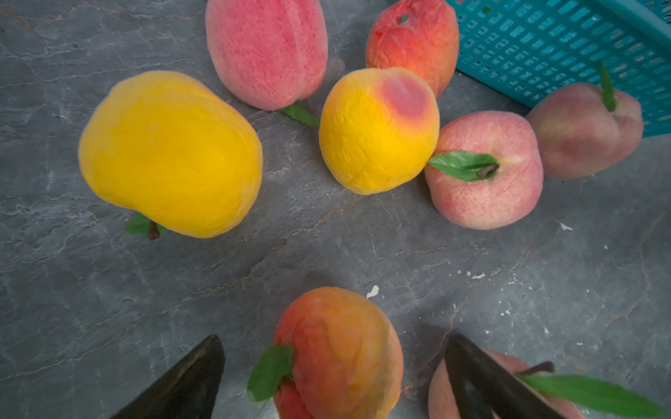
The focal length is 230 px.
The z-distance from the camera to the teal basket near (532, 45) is 8 inches.
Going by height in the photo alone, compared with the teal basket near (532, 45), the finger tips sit lower.
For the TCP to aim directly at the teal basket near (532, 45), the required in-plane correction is 7 inches right and 5 inches up.
